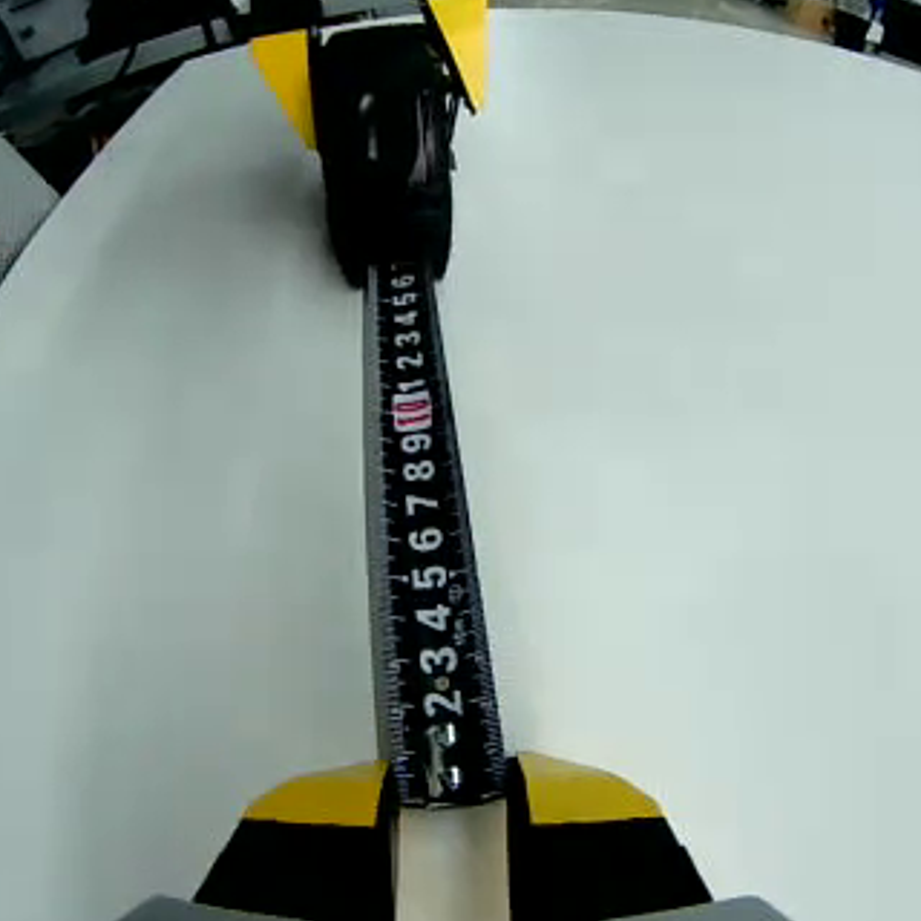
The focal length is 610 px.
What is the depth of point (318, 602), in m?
0.151
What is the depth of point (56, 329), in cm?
22.8
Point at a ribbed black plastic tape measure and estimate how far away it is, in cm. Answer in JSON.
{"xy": [436, 692], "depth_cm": 12.2}
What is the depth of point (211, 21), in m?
0.780
